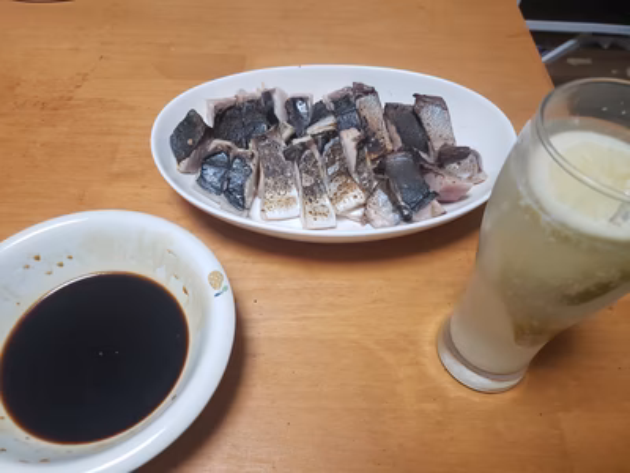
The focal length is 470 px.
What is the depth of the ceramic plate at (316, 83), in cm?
35.1
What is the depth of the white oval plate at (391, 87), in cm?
35.1
